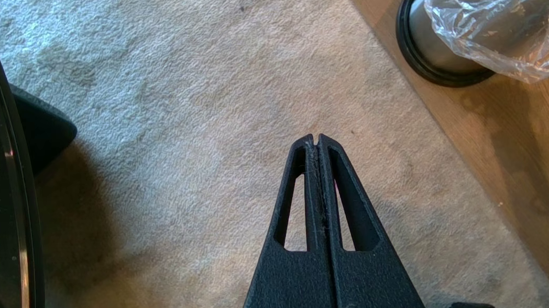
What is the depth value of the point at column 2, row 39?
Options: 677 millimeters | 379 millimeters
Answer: 677 millimeters
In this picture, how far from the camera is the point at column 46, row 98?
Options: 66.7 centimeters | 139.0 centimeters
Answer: 66.7 centimeters
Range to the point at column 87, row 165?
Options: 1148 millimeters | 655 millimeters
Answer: 655 millimeters
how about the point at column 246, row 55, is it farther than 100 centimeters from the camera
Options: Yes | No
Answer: No
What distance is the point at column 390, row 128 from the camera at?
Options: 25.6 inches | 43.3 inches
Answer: 25.6 inches
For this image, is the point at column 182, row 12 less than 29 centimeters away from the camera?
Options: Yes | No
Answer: No
